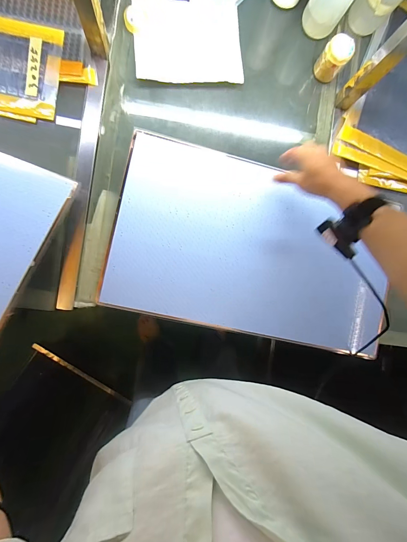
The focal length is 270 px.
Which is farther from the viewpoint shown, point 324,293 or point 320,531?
point 324,293

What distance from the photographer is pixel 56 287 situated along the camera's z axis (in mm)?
531

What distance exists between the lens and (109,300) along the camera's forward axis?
20.77 inches

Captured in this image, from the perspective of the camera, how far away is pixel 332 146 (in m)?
0.585

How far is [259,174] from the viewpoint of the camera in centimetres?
57.6

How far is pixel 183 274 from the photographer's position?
54.9 cm

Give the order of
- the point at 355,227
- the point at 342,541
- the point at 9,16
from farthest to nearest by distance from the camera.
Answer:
the point at 9,16 > the point at 355,227 > the point at 342,541

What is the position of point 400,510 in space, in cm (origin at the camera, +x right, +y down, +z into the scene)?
(12.3, 14.9, 17.0)

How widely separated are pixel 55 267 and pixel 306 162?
0.495 metres

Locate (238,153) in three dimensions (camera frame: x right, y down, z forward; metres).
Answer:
(0.072, -0.245, 0.567)

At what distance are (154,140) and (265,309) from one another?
15.98 inches

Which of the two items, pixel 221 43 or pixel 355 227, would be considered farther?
pixel 221 43

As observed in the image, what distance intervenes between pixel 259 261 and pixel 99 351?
896 mm

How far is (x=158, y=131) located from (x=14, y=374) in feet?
3.165

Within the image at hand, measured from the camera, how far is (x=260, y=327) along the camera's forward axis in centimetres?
55.2

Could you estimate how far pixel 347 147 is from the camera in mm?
585

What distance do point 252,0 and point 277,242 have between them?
502mm

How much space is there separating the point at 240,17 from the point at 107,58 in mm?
300

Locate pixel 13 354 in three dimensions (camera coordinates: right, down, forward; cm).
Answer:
(-67.5, 29.8, 96.7)

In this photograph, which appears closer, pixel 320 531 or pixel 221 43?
pixel 320 531

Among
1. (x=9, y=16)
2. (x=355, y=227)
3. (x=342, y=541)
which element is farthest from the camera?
(x=9, y=16)

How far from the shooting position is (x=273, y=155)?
569 mm

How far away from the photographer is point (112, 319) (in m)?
1.201
